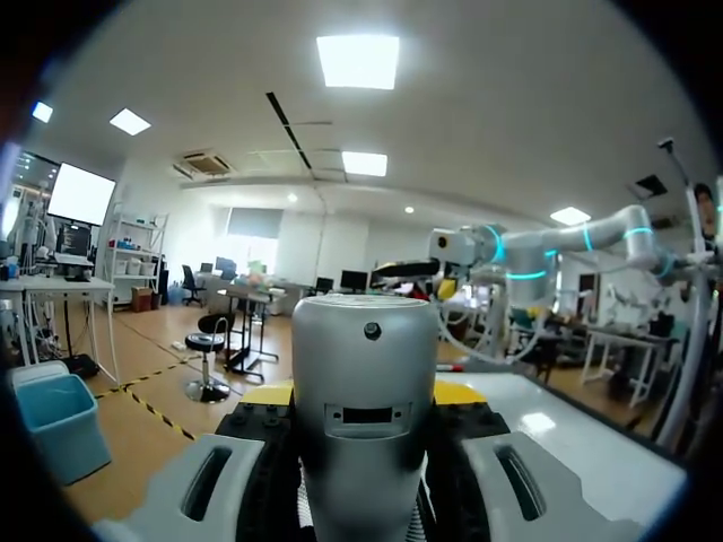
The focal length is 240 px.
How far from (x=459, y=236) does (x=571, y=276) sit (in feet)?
17.357

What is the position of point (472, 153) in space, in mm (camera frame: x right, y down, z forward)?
(1259, -1509, 2367)

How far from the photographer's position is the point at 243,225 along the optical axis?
185.61 inches

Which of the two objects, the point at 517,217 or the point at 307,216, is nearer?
the point at 517,217

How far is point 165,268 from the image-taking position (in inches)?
138.08

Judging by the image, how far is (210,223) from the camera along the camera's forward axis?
463.5cm

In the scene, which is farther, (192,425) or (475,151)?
(475,151)

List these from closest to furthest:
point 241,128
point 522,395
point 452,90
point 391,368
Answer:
1. point 391,368
2. point 522,395
3. point 452,90
4. point 241,128

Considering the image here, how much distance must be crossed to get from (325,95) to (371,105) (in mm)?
444

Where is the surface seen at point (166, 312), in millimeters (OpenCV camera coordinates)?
(-3409, 558, 2988)

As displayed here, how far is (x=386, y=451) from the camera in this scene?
0.215 ft

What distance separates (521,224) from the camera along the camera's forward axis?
150.99 inches

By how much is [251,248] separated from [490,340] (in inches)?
185.62

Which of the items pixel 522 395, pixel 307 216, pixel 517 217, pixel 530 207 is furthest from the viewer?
pixel 307 216

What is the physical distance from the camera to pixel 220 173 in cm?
340.3

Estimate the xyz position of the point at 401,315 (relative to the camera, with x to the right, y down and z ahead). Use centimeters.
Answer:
(1.1, 1.1, 7.2)

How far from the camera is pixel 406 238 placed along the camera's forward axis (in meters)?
4.836

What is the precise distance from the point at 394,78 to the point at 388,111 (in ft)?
1.715

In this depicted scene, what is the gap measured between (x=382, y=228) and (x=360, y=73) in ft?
11.586

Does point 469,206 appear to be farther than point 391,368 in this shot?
Yes

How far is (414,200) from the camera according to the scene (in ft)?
13.191

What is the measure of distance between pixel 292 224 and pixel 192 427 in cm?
438.9

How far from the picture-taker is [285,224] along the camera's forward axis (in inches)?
187.73
